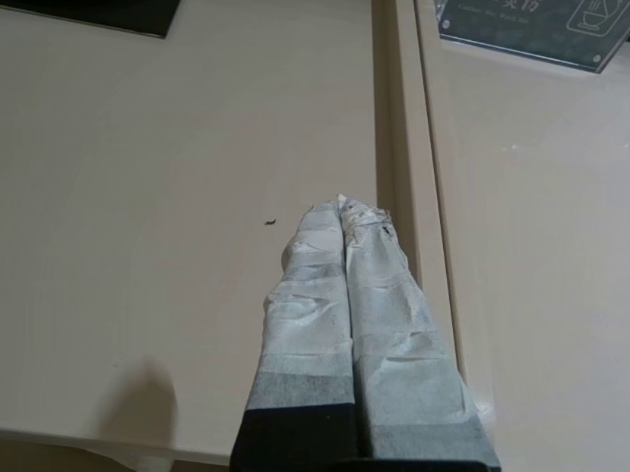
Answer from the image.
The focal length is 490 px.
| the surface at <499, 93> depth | 0.376 m |
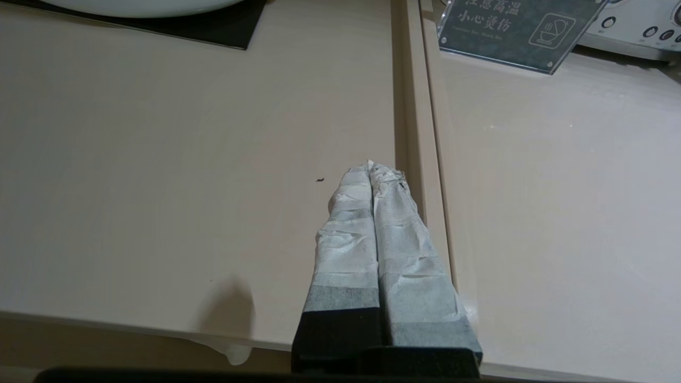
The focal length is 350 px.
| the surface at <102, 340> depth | 0.196 m |
